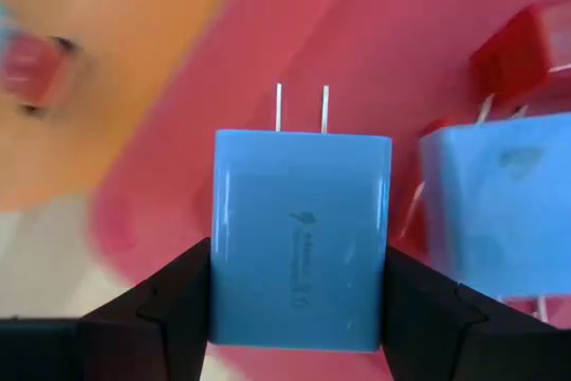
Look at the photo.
Operator: Would a ruler show the lavender-blue charger block as wider than 8 centimeters?
a) No
b) Yes
Robot: a) No
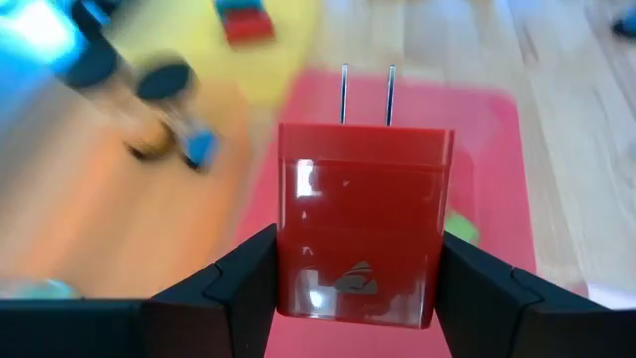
Operator: Would a ruler show the red plug block as wider than 2.4 centimeters?
a) Yes
b) No
Robot: a) Yes
